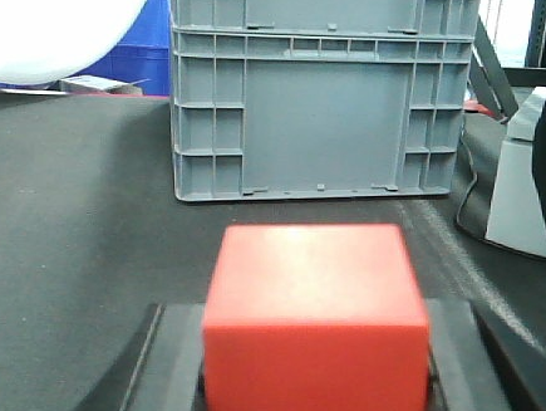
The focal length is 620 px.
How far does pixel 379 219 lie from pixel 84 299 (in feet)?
1.33

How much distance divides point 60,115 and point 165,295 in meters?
0.74

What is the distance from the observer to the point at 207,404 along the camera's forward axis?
0.10m

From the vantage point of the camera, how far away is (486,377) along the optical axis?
0.10 meters

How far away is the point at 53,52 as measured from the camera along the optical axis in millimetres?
1339

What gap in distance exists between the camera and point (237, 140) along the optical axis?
863 millimetres

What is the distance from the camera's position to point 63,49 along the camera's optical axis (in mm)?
1357

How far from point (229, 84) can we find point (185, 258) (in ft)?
0.81

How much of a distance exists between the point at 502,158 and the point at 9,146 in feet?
2.61

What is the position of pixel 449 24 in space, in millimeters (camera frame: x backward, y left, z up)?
(-849, -248, 254)

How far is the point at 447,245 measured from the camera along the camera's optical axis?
0.78m

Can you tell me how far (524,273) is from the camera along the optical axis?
72.1cm

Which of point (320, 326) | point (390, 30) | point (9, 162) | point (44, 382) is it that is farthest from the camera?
point (9, 162)

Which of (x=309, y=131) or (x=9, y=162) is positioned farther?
(x=9, y=162)

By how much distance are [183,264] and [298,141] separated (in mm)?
262

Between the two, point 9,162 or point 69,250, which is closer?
point 69,250

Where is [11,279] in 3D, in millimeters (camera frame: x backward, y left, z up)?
(-672, 271, -76)

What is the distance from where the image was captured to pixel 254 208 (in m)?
0.88

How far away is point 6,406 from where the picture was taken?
0.50 m

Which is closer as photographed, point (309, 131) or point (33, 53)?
point (309, 131)

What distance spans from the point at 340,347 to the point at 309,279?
0.45 inches

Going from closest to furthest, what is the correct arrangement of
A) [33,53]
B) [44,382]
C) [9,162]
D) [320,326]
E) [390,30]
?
[320,326]
[44,382]
[390,30]
[9,162]
[33,53]

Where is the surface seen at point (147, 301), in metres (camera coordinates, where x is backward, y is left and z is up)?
(-0.641, 0.126, -0.096)
